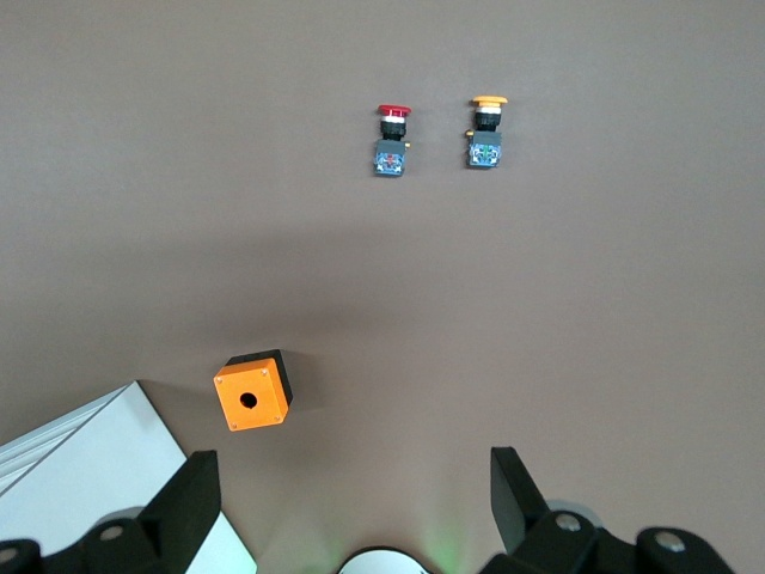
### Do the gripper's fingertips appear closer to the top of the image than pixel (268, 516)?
Yes.

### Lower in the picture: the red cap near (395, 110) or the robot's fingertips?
The robot's fingertips are lower in the picture.

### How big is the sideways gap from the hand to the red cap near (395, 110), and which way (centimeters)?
2.6cm right or so.

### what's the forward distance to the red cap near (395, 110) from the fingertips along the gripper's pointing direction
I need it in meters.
Something like 0.386m.

